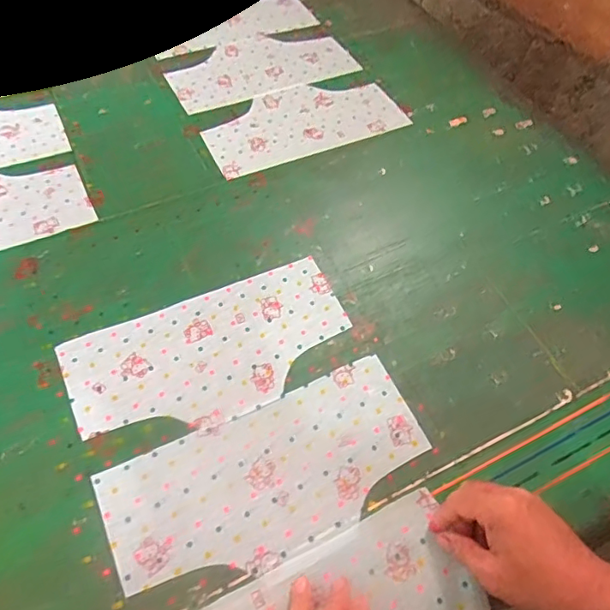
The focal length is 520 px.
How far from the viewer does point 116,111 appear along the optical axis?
857 millimetres

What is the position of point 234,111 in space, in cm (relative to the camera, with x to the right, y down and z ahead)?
(-11.8, -32.2, 86.8)

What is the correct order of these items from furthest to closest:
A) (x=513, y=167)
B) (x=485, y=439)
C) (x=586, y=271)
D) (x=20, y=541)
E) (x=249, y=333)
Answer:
(x=513, y=167) → (x=586, y=271) → (x=249, y=333) → (x=485, y=439) → (x=20, y=541)

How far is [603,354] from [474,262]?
193 millimetres

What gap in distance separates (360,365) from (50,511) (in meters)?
0.350

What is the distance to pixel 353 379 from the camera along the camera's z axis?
0.596 m

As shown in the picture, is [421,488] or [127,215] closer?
[421,488]

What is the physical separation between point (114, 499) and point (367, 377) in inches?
11.56

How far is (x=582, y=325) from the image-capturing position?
2.168 ft

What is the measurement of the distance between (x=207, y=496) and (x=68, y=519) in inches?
5.14

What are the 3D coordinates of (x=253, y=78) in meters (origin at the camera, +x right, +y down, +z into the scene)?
(-0.092, -0.401, 0.923)

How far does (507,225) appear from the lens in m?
0.755

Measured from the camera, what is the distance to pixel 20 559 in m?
0.478

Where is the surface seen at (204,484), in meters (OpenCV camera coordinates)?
(-0.101, 0.179, 0.521)

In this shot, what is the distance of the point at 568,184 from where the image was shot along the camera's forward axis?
2.644 ft

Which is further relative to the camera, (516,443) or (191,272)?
(191,272)

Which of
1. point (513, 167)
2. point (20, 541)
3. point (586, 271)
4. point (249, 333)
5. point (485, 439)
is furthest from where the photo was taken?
point (513, 167)

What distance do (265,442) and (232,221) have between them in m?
0.320

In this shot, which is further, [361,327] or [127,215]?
[127,215]

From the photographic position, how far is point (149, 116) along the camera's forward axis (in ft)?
2.787

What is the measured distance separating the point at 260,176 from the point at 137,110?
0.257m

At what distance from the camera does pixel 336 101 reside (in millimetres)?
893

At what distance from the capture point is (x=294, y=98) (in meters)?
0.893
